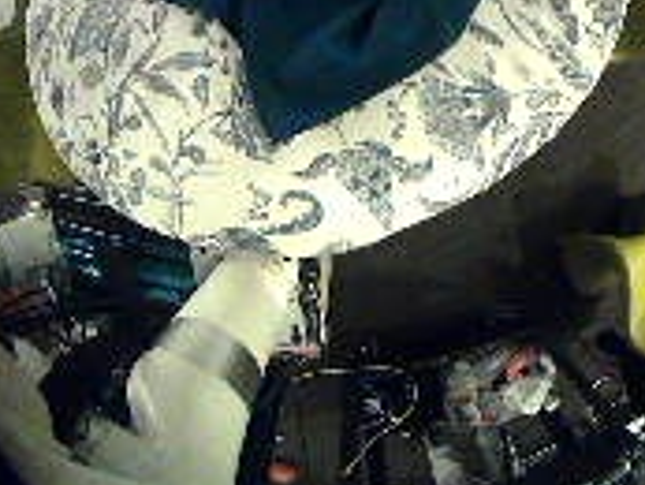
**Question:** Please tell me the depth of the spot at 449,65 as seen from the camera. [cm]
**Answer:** around 18.9 cm

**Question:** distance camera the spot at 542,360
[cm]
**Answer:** around 84.4 cm

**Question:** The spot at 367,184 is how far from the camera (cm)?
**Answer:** around 24.6 cm

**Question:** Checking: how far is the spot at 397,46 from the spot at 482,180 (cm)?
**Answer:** around 15.5 cm

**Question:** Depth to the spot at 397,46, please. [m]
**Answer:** around 0.134 m

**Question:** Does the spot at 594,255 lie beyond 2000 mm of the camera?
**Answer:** nope

